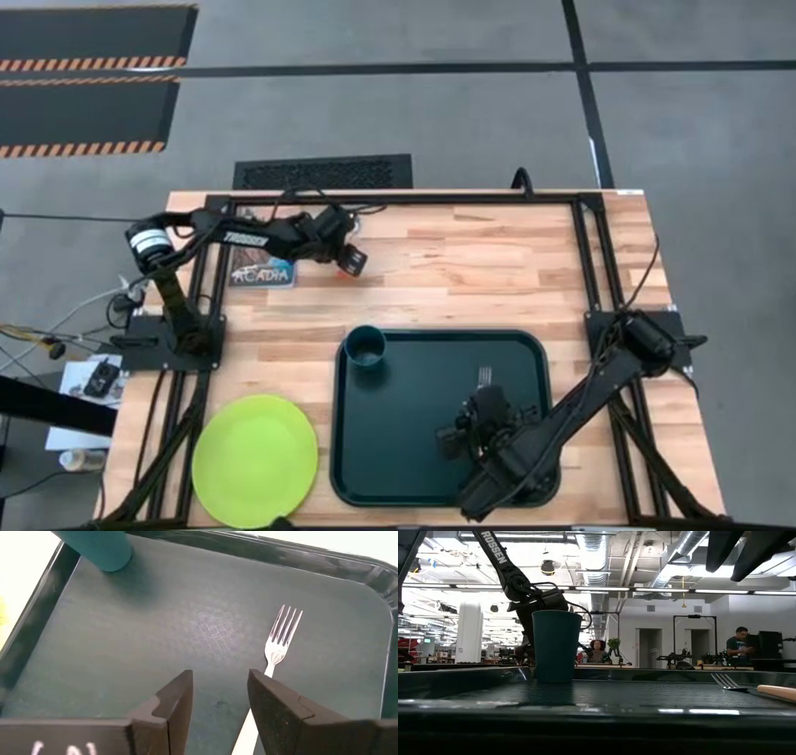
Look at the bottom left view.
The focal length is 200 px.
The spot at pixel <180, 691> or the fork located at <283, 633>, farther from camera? Looks like the fork located at <283, 633>.
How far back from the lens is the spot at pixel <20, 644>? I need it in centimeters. Looks like 25.5 centimeters.
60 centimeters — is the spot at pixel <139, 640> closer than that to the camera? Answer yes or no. Yes.
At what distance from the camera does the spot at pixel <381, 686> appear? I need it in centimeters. It's 21.5 centimeters away.
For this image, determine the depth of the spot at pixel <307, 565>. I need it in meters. 0.249 meters from the camera.
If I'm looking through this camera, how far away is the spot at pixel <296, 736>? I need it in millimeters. Roughly 59 millimeters.
